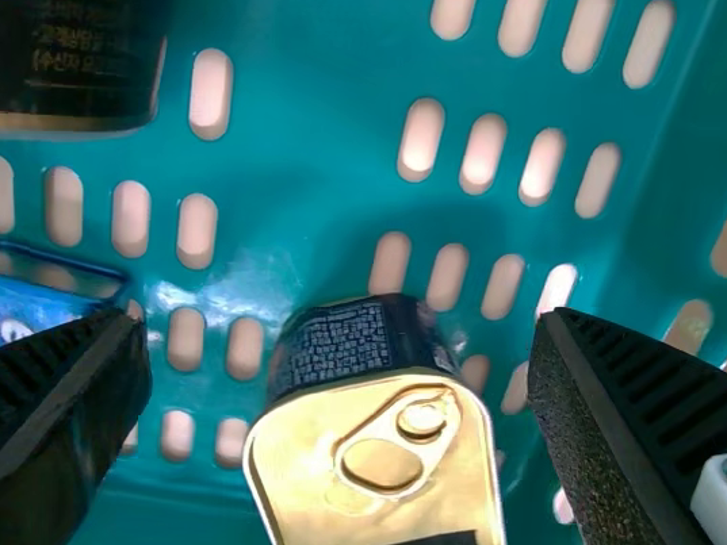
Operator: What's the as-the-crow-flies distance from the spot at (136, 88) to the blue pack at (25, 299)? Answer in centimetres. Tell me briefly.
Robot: I get 6.7 cm.
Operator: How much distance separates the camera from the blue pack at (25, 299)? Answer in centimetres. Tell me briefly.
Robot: Roughly 13.3 cm.
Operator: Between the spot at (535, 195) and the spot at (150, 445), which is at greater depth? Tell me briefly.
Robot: It would be the spot at (150, 445).
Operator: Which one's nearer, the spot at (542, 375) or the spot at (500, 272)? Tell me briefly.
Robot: Going with the spot at (542, 375).
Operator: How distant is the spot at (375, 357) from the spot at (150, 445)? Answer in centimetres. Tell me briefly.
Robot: Somewhere around 9.7 cm.
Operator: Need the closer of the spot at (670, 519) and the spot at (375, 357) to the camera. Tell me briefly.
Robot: That's the spot at (670, 519).
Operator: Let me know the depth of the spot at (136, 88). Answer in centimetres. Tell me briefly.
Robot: Roughly 10.0 cm from the viewpoint.
